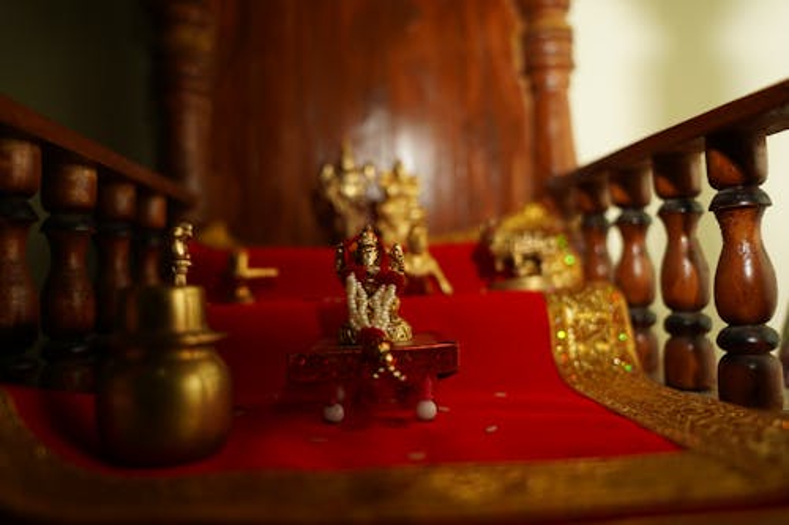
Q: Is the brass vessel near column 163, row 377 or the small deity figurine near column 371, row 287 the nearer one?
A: the brass vessel
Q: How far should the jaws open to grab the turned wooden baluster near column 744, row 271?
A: 2.4 centimeters
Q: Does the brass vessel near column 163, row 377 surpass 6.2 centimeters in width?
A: no
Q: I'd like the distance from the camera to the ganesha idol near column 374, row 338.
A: 36.0 centimeters
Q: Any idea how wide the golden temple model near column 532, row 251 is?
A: 4.9 centimeters
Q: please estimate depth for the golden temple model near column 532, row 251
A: 53.1 centimeters
